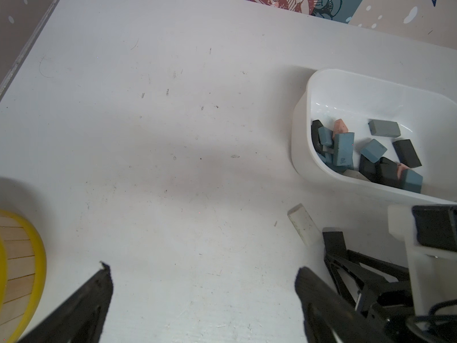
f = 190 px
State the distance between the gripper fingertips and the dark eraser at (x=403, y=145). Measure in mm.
406

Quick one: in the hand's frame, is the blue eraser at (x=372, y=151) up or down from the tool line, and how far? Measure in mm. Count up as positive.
-24

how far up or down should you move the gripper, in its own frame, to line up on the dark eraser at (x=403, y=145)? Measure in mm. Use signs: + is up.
-24

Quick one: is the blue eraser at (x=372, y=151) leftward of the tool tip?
No.

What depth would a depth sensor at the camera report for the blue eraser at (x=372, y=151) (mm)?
292

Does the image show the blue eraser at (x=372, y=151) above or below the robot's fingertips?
Above.

